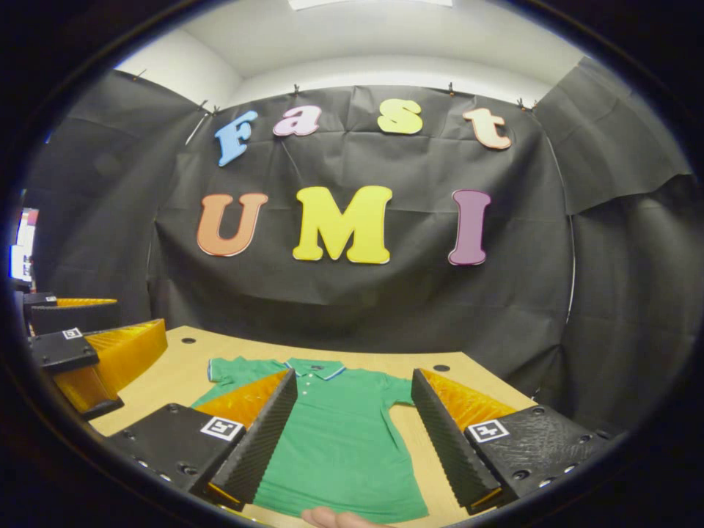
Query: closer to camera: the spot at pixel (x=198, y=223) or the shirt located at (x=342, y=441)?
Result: Pretty sure it's the shirt located at (x=342, y=441).
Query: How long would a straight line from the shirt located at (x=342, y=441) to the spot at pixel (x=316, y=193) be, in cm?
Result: Around 85.0cm.
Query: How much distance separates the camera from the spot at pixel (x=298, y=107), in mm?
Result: 893mm, roughly.
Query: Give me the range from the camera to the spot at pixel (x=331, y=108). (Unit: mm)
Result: Depth: 863mm.
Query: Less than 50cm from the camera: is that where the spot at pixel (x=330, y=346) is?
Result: No
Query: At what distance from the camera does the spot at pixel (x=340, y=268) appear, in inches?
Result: Estimated at 31.4in.
